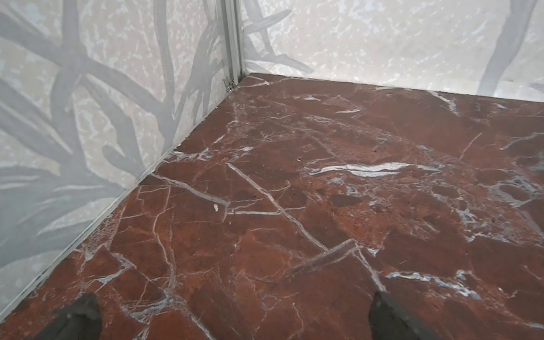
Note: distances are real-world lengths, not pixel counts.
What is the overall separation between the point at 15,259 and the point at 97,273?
10.9cm

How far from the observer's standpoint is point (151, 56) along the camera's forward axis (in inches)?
13.49

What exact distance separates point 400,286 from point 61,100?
336mm

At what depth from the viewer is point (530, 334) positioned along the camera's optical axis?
0.192 metres

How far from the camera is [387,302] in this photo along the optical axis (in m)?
0.095

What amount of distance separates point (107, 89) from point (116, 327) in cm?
23.6

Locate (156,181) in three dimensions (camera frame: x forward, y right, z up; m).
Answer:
(0.290, -0.130, -0.011)

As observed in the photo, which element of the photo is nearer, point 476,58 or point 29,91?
point 29,91

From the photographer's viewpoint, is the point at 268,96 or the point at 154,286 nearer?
the point at 154,286

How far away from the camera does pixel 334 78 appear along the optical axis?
48.6cm

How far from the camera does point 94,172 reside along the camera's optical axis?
30.0 cm

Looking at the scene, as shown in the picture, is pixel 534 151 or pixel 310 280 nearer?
pixel 310 280

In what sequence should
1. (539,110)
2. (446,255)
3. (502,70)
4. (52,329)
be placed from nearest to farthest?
(52,329) < (446,255) < (539,110) < (502,70)

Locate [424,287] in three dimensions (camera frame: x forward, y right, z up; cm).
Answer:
(21.1, 10.3, -7.5)

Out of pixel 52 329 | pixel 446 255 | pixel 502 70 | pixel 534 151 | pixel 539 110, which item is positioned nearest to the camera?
pixel 52 329

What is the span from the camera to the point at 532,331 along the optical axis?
193mm

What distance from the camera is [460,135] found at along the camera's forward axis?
33.5 cm

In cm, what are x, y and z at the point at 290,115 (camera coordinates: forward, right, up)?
(37.8, 2.2, 7.1)

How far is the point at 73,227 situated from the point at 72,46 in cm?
18.6

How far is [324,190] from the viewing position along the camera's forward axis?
0.278m

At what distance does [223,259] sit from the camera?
225 millimetres

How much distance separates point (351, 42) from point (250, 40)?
0.176 m

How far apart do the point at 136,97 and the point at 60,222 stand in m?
0.165
